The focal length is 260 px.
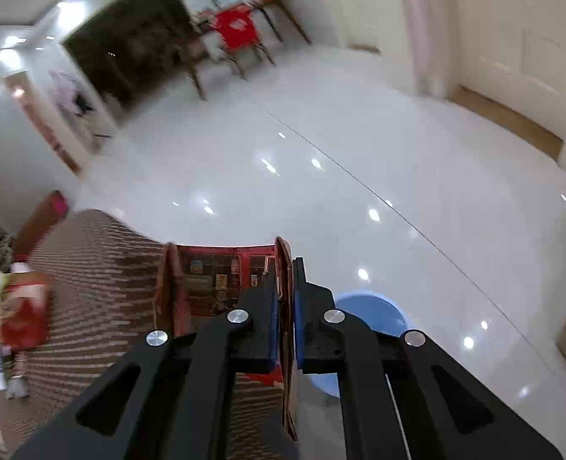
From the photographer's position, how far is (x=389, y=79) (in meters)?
1.429

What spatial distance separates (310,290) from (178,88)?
14.236ft

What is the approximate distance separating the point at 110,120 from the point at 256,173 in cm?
367.7

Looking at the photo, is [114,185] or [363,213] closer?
[363,213]

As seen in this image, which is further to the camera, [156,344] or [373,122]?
[373,122]

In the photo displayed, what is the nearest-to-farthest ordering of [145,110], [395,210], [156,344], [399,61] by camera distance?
[156,344] → [395,210] → [399,61] → [145,110]

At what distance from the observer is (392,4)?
90.3 cm

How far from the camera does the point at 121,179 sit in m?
2.174

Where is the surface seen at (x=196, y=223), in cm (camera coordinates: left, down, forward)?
(47.2, -3.2, 136.5)

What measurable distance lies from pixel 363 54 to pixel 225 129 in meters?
1.499

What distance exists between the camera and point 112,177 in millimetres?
2297

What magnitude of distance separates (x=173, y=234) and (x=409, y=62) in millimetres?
1694

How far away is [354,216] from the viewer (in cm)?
103.6

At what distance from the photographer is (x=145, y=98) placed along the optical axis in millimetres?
3972

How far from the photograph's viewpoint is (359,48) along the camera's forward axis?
2.081 metres

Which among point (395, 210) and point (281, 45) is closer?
point (395, 210)

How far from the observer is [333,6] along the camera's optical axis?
1.777 meters

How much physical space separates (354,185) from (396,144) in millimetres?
344

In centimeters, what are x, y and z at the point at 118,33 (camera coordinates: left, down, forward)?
(303.1, -342.8, 297.0)

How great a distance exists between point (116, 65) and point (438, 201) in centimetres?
530.4

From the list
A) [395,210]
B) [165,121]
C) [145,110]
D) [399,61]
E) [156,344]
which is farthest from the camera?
[145,110]

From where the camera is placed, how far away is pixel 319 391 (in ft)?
2.314

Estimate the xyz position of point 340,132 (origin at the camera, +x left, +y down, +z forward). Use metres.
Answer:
(-0.328, -0.550, 1.380)
